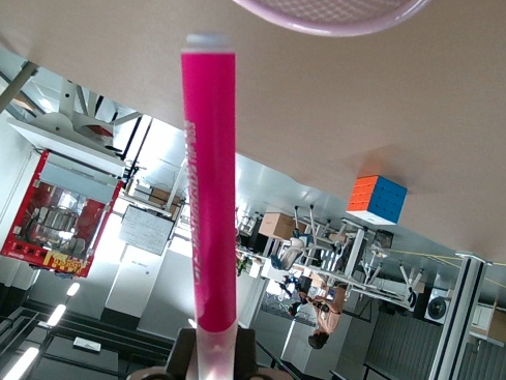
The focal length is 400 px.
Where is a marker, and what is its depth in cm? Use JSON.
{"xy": [209, 215], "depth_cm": 11.7}
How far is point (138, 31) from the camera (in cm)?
42.8
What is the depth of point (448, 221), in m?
0.727
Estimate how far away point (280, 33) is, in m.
0.342
